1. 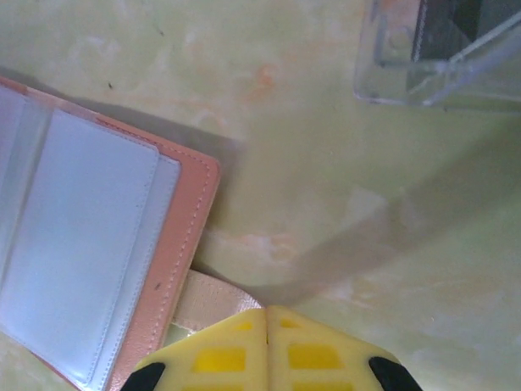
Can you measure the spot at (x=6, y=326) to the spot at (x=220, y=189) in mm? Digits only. 113
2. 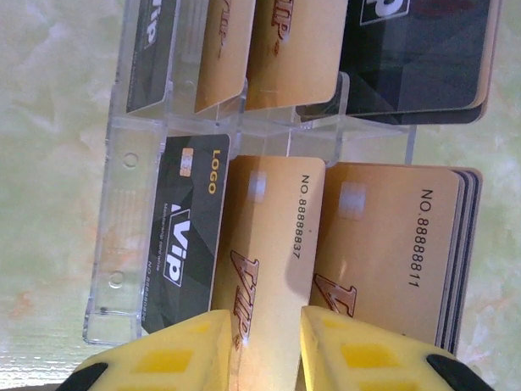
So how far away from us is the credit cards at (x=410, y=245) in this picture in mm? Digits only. 83
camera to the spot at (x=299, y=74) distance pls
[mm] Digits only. 104
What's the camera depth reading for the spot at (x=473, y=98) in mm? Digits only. 80
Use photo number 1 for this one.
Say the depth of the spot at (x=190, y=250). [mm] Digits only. 121
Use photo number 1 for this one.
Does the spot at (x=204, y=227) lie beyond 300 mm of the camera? No
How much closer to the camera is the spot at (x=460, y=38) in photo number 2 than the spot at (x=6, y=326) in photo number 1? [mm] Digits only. 58
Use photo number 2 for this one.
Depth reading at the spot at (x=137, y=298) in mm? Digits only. 174
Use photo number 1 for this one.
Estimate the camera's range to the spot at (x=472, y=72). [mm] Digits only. 97
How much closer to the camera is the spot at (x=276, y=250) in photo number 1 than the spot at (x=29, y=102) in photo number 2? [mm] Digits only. 44
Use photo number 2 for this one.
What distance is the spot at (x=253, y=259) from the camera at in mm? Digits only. 117
